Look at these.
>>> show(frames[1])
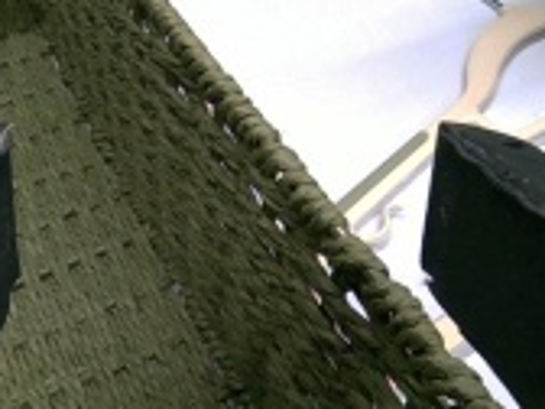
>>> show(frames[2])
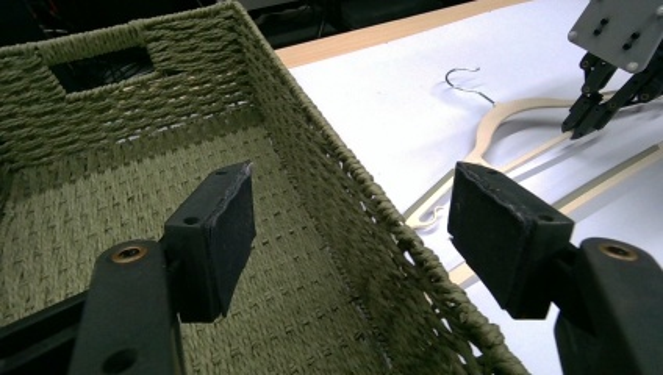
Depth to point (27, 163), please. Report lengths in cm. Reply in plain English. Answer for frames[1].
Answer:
About 30.4 centimetres.
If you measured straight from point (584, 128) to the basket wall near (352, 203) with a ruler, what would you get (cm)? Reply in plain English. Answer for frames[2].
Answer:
26.7 centimetres or so.
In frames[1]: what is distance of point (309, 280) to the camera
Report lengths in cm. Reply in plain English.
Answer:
Close to 16.9 centimetres.
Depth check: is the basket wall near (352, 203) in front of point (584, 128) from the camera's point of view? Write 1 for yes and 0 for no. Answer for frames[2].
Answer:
1
